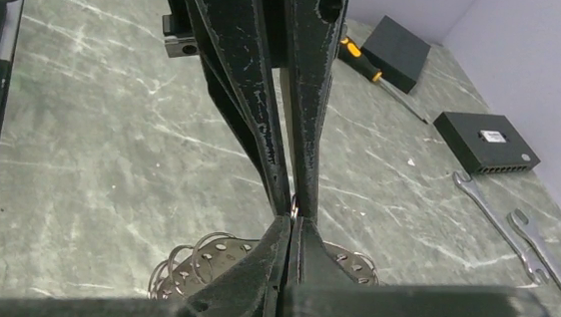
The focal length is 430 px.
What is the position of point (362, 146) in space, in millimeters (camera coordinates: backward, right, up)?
(-528, 102, 15)

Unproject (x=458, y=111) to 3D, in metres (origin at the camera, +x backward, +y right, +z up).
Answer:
(-0.693, 0.293, 0.078)

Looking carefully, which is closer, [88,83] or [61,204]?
[61,204]

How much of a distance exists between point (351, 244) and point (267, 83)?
0.995 feet

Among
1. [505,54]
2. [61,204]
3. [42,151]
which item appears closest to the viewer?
[61,204]

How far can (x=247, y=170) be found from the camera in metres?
0.43

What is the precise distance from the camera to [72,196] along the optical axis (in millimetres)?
340

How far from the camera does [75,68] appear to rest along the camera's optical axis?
0.43m

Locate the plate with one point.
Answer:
[201, 258]

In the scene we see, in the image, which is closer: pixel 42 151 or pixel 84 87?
pixel 42 151

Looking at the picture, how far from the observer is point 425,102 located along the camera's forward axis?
66.9 cm

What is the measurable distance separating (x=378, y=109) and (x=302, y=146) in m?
0.47

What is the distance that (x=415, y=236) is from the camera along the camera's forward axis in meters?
0.46

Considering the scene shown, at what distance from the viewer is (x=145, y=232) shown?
1.127 feet

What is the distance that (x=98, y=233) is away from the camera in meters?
0.33

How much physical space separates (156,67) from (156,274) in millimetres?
243

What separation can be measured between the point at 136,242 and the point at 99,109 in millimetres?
142

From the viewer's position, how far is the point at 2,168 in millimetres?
334
